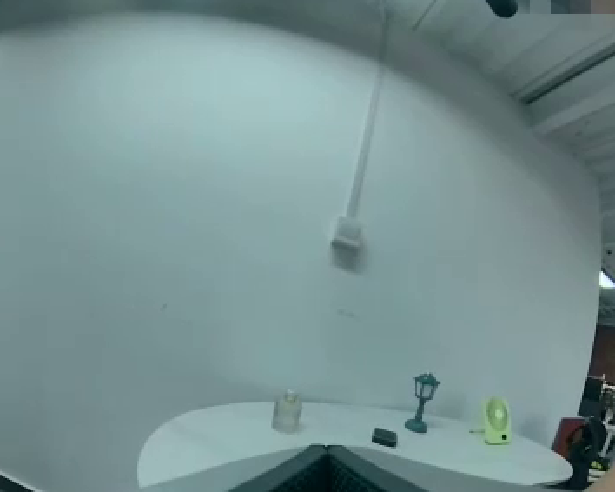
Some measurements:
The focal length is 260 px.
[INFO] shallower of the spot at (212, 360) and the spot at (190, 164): The spot at (212, 360)
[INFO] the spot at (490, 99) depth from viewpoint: 1.266 metres
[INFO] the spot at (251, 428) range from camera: 0.507 metres
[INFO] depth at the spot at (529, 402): 0.952 metres
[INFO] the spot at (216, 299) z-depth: 0.786 metres
